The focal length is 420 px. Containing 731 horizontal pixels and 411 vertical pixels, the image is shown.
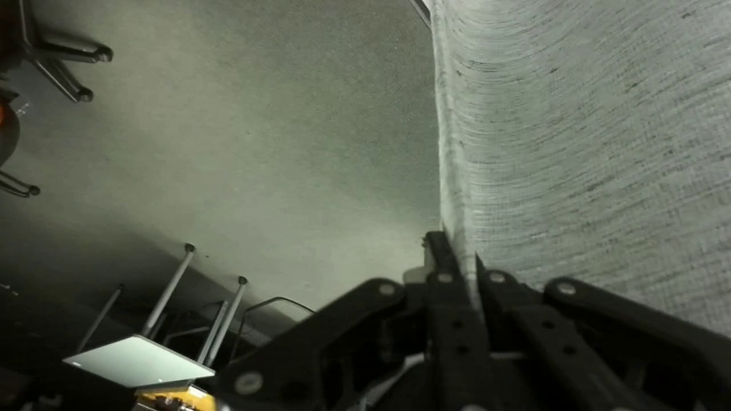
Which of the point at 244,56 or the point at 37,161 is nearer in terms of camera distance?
the point at 244,56

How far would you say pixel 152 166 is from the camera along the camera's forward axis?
243.6 cm

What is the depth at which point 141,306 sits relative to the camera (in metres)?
4.001

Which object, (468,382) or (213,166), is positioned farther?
(213,166)

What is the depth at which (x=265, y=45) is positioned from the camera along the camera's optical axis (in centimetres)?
169.7

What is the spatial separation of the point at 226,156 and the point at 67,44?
83.9cm

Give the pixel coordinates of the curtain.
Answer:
[582,143]

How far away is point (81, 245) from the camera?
10.893 ft

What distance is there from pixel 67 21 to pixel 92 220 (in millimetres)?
1659

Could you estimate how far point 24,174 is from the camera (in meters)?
2.766

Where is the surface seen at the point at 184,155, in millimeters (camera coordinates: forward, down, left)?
(2308, -279, 1010)

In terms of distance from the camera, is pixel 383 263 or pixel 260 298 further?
pixel 260 298

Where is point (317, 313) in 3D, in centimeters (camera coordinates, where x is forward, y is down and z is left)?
(10.9, 2.8, 1.3)

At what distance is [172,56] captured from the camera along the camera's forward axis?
72.16 inches

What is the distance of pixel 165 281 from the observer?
348.7 cm

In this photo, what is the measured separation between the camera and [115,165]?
8.198 feet

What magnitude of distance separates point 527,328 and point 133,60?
222.1cm

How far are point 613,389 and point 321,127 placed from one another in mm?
1936
